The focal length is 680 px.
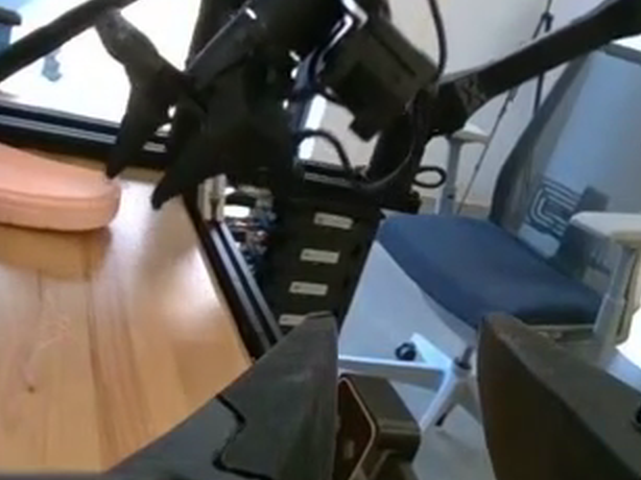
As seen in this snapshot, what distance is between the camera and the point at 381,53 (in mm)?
478

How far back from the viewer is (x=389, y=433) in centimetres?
30.3

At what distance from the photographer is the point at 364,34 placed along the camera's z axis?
46.9cm

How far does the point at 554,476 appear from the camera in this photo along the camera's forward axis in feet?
0.250

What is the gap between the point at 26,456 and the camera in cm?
30.3

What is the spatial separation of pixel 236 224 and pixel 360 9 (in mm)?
326

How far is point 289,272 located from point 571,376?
679 mm

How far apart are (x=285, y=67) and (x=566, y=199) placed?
1397 millimetres

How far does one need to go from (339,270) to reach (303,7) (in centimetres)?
36.6

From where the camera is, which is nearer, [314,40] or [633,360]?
[314,40]

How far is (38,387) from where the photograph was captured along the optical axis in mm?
345

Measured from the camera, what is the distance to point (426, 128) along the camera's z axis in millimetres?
742

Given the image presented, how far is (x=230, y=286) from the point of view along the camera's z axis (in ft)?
1.659

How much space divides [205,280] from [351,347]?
160.2cm

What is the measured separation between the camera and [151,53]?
0.471 m

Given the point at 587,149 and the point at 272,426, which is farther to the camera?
the point at 587,149

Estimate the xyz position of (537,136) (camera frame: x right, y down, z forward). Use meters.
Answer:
(0.583, -0.278, 1.791)

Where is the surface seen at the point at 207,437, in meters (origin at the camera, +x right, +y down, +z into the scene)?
(-0.011, 0.019, 0.067)

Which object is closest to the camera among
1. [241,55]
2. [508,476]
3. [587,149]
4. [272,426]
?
[272,426]

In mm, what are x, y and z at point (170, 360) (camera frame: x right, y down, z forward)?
(-88, 70, 403)

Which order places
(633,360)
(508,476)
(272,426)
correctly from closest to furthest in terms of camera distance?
1. (272,426)
2. (508,476)
3. (633,360)

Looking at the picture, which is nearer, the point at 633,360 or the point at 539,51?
the point at 539,51

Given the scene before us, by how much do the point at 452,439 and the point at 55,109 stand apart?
1.471 m
